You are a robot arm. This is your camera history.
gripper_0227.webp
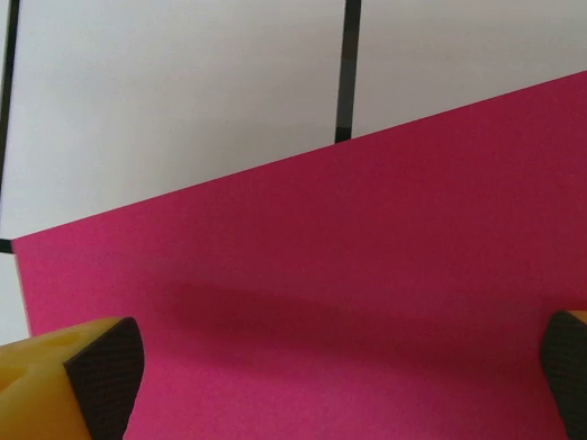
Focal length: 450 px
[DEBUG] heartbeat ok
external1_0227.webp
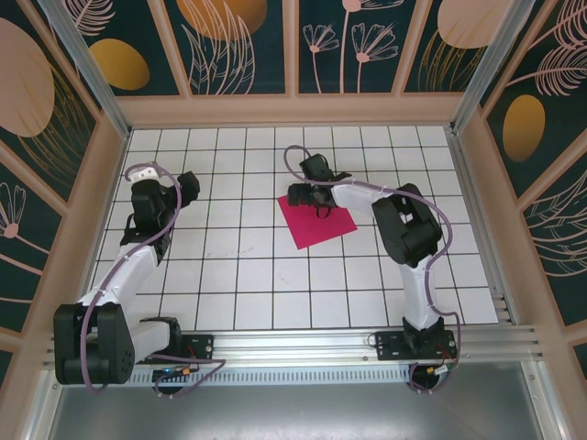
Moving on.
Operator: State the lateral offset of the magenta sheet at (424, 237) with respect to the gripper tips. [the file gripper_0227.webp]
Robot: right: 1.8 cm
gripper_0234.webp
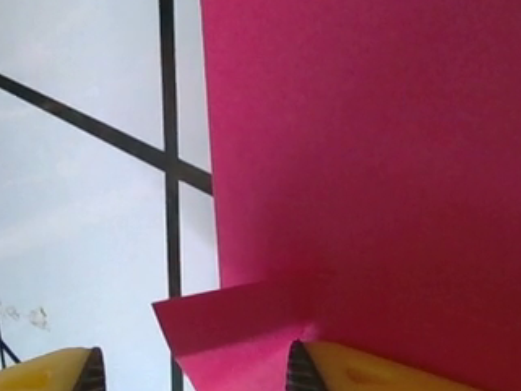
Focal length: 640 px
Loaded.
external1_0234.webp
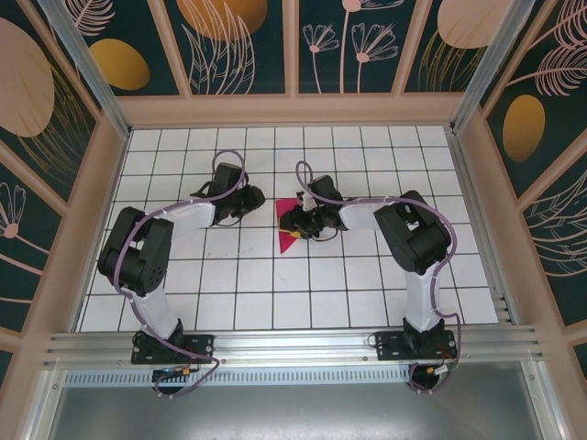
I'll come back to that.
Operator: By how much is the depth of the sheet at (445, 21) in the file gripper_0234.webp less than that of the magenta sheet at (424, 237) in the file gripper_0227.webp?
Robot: 3.3 cm
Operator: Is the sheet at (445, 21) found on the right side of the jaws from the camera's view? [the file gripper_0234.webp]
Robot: yes
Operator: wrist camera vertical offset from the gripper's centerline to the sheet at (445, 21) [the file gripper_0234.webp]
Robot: up: 5.4 cm
